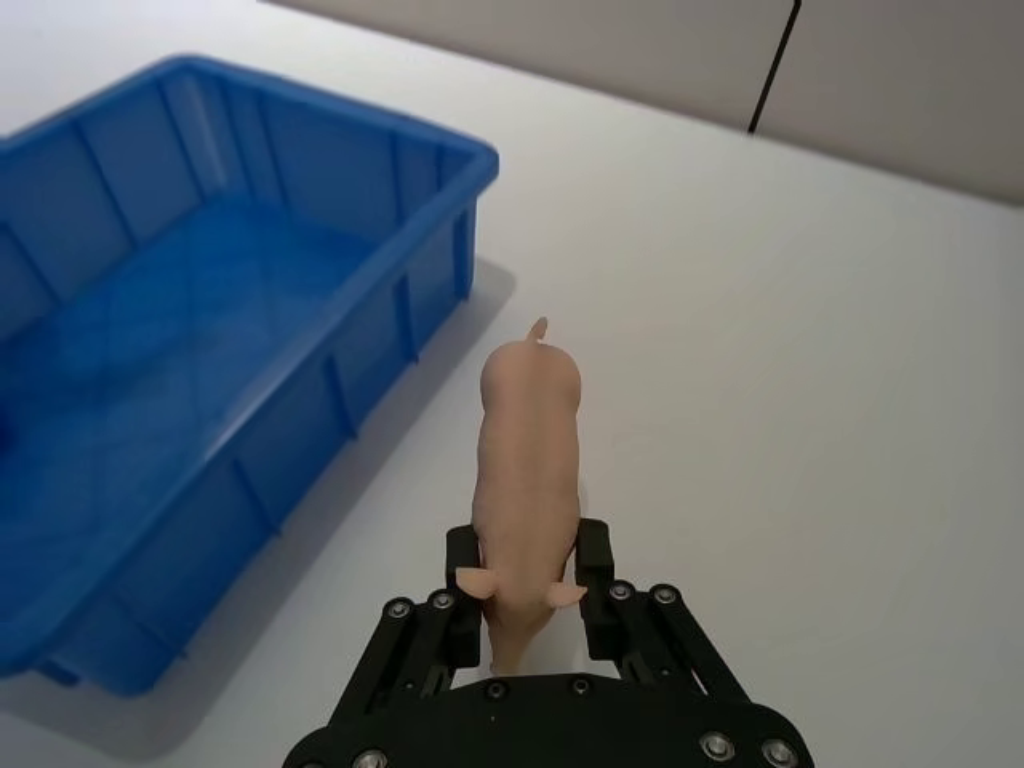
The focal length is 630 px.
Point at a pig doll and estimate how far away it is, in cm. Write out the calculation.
Pixel: (528, 452)
Endpoints: (474, 497), (578, 495)
Size in pixels = √((578 - 474)² + (497 - 495)²) = 104 px
Real size ≈ 2.8 cm
Depth = focal length × real size / size in pixels = 630 × 2.8 / 104 = 17.0 cm
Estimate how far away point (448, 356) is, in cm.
28.4
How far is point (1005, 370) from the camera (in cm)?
30.3
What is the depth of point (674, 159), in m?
0.40
